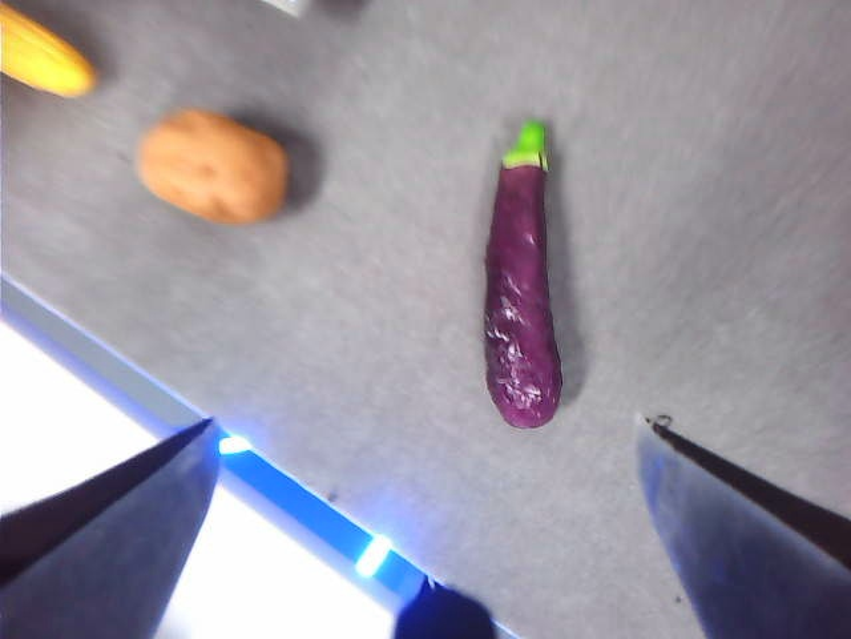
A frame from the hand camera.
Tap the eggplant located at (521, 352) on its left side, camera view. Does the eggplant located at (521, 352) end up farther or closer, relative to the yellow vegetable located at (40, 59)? farther
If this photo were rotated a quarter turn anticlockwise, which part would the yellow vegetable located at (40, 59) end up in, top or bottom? bottom
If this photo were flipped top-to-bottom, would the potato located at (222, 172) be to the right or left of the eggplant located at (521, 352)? left
